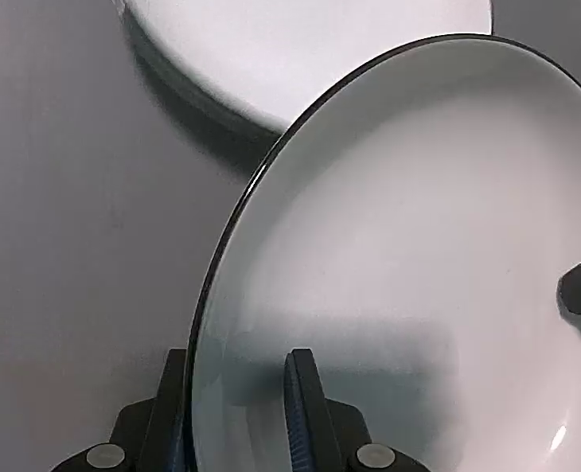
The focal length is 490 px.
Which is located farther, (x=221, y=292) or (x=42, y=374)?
(x=42, y=374)

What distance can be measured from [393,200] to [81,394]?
5.14 inches

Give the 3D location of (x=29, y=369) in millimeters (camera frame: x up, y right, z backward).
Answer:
(-50, -95, -158)

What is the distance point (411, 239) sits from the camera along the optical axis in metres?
0.136

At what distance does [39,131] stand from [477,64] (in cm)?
15.2

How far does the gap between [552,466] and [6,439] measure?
204mm

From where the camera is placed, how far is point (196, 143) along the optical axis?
0.615 feet

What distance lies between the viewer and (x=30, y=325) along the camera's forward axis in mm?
159

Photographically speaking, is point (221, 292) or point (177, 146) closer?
point (221, 292)

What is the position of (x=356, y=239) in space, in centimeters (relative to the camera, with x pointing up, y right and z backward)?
(-0.1, 1.7, -12.9)

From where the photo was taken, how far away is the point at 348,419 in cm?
9.1

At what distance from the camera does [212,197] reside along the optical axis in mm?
189

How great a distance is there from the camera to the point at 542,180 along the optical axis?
14.7cm

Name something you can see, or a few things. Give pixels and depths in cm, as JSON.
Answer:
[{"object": "grey table", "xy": [17, 211], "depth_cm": 16.0}]

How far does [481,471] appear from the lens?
0.149 meters

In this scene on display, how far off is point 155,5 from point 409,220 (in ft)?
0.387

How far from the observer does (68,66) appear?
0.553ft

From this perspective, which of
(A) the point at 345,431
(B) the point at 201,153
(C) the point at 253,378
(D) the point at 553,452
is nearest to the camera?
(A) the point at 345,431
